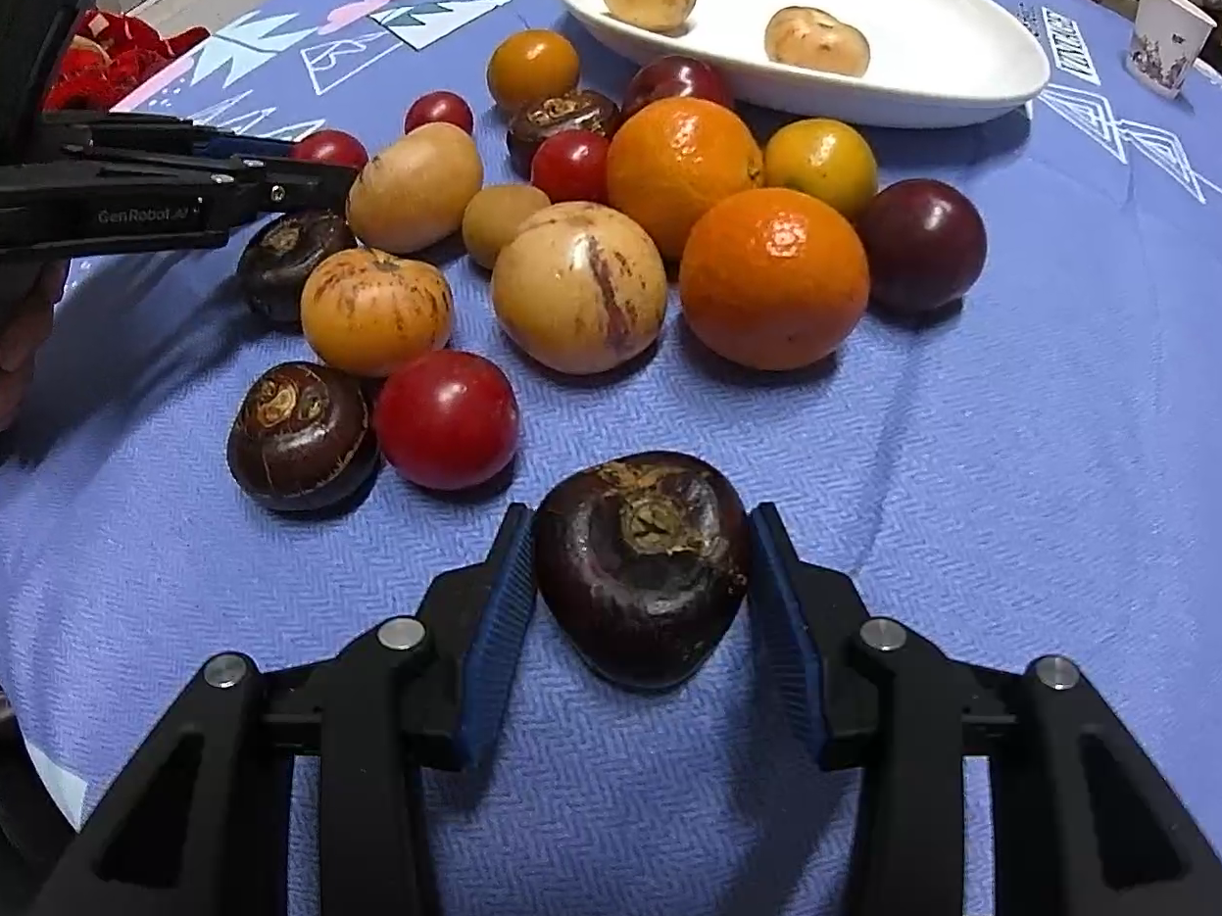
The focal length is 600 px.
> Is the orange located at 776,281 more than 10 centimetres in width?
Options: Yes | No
No
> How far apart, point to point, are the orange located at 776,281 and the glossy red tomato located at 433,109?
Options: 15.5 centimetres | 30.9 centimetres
15.5 centimetres
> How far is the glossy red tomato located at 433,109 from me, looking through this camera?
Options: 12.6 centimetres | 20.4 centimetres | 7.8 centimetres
20.4 centimetres
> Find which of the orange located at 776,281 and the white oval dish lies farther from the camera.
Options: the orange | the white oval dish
the white oval dish
